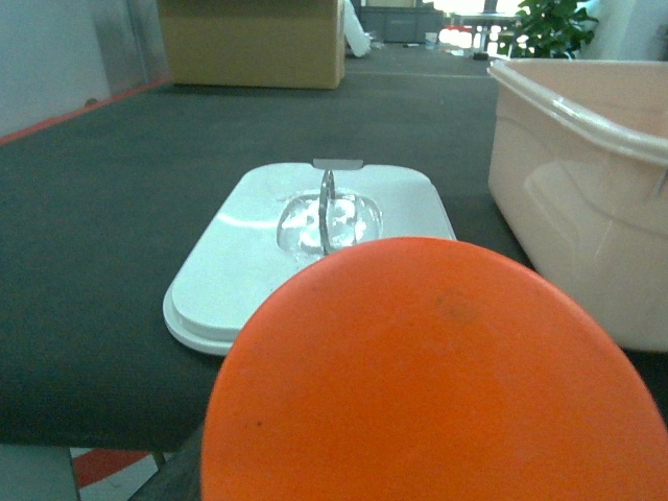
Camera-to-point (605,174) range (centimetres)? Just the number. 23.3
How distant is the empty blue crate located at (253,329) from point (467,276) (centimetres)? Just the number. not in this picture
